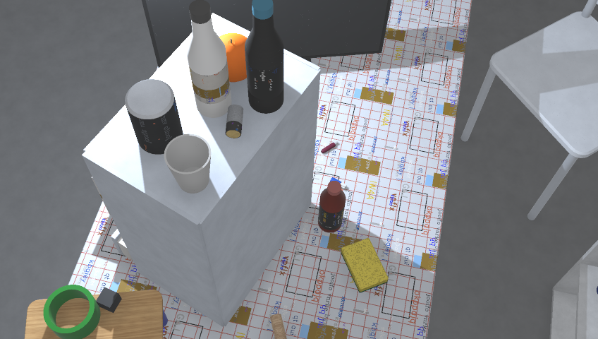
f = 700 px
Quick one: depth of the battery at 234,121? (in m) 1.13 meters
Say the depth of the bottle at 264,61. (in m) 1.05 meters
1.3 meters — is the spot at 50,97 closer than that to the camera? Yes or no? No
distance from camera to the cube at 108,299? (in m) 1.34 meters
